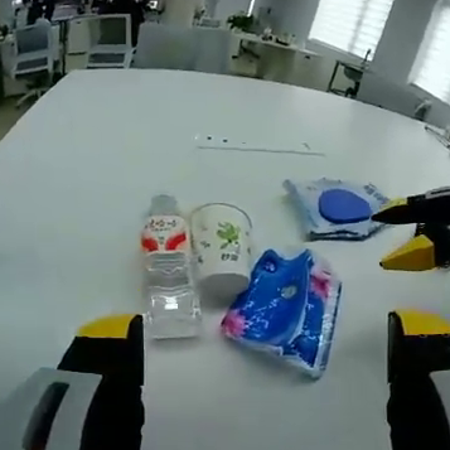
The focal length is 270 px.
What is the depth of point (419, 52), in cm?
218.7
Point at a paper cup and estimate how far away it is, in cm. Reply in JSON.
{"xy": [222, 250], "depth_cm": 24.8}
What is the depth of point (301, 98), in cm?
95.2
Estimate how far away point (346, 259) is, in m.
0.361
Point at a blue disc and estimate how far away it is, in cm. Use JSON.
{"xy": [335, 208], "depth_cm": 42.7}
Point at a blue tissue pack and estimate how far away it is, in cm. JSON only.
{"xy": [284, 309], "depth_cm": 26.1}
